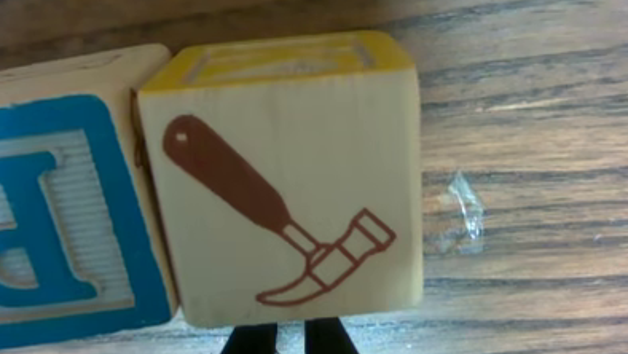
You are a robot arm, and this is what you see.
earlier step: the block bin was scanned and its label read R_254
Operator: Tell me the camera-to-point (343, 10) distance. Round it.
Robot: 8 centimetres
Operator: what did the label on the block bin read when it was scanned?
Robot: the block bin's label read R_254.
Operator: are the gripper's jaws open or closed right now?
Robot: the two dark tips at the bottom edge are close together with just a small gap, so it looks slightly open.
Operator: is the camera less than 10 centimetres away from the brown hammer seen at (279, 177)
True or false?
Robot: true
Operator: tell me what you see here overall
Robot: two wooden toy blocks sit side by side on a wood-grain surface, one with a brown hammer picture and a yellow top, the other with a blue frame and part of a raised blue shape. a small clear, shiny scrap lies to the right, and two dark tips poke in at the bottom edge.
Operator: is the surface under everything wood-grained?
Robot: yes, it has a brownish wood grain.
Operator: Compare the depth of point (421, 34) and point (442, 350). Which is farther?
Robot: point (442, 350)
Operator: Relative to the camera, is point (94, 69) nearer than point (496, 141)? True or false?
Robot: true
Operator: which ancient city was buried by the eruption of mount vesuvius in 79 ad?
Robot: pompeii
